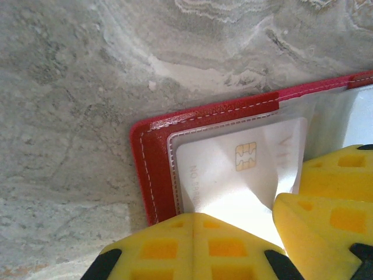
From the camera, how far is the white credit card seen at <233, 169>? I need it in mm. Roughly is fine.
about 89 mm
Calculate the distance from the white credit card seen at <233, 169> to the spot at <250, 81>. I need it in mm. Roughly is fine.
about 34 mm
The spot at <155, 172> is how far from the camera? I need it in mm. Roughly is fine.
about 79 mm
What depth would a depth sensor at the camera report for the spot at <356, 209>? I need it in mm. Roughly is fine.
about 78 mm
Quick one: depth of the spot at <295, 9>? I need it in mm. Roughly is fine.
about 81 mm
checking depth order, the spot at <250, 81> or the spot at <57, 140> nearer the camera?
the spot at <57, 140>
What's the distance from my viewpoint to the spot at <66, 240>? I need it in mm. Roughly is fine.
about 79 mm
